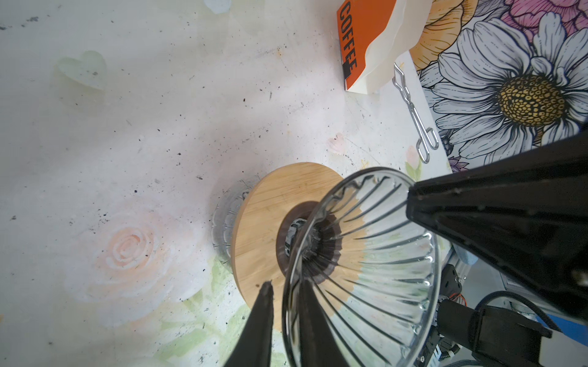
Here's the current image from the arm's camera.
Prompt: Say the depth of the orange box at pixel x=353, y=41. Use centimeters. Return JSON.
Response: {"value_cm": 31.1}

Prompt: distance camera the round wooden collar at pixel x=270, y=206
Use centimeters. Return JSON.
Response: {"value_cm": 14.8}

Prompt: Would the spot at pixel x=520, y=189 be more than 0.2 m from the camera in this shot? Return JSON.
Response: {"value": false}

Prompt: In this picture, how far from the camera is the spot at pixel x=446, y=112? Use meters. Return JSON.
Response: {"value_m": 0.507}

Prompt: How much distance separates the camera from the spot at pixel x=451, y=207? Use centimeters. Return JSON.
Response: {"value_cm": 10.5}

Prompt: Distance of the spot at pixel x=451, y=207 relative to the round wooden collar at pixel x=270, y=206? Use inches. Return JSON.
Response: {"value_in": 4.1}

